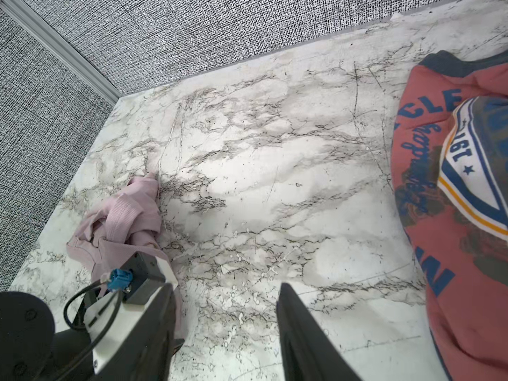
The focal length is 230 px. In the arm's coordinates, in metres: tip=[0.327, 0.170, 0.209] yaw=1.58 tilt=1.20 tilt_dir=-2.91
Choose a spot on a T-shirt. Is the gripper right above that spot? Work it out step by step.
T-shirt: pixel (482, 215)
Spot straight below the gripper: (323, 333)
Error right in the image ≈ 0.139 m
Error up in the image ≈ 0.057 m
Image right, in the arm's axes = (cos(yaw), sin(yaw)) = (cos(1.58), sin(1.58)) = (-0.009, 1.000)
Image up, in the arm's axes = (-sin(yaw), cos(yaw)) = (-1.000, -0.009)
Move = error right × image right + error up × image up = 0.139 × (-0.009, 1.000) + 0.057 × (-1.000, -0.009) = (-0.058, 0.138) m
Target = tip + move = (0.327, 0.170) + (-0.058, 0.138) = (0.269, 0.308) m
Distance to move = √((-0.058)² + 0.138²) = 0.150 m
Lined up (within 0.02 m)? 0.150 ≥ 0.02, so no
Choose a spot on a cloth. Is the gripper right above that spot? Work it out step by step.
Cloth: pixel (122, 215)
Spot straight below the gripper: (323, 333)
Error right in the image ≈ -0.245 m
Error up in the image ≈ 0.145 m
Image right, in the arm's axes = (cos(yaw), sin(yaw)) = (cos(1.58), sin(1.58)) = (-0.009, 1.000)
Image up, in the arm's axes = (-sin(yaw), cos(yaw)) = (-1.000, -0.009)
Move = error right × image right + error up × image up = -0.245 × (-0.009, 1.000) + 0.145 × (-1.000, -0.009) = (-0.143, -0.246) m
Target = tip + move = (0.327, 0.170) + (-0.143, -0.246) = (0.184, -0.076) m
Distance to move = √((-0.143)² + (-0.246)²) = 0.285 m
Lined up (within 0.02 m)? 0.285 ≥ 0.02, so no
